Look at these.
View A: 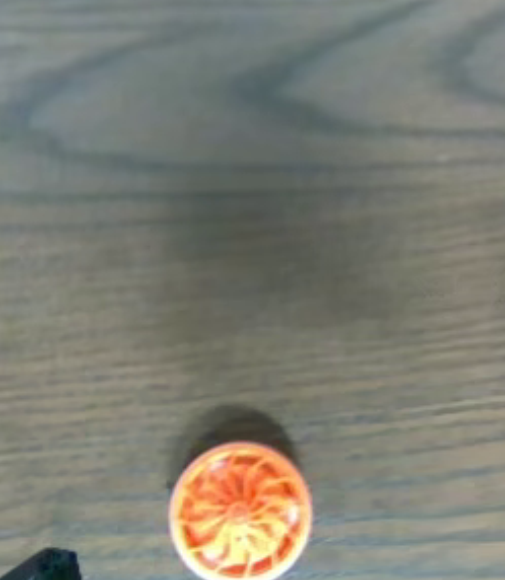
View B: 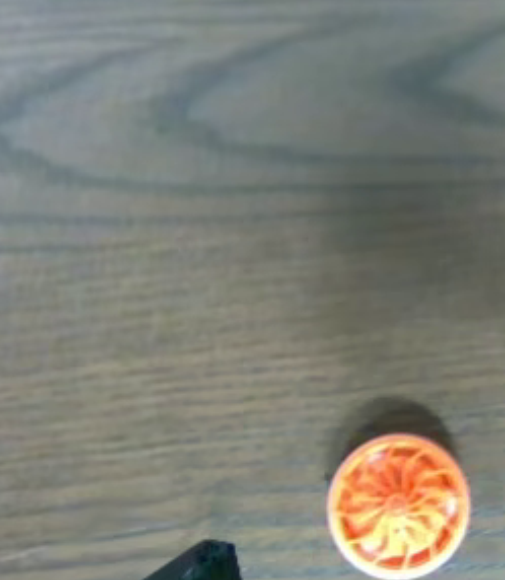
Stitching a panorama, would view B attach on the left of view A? yes
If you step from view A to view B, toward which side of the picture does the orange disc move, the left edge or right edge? right edge
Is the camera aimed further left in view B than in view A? yes
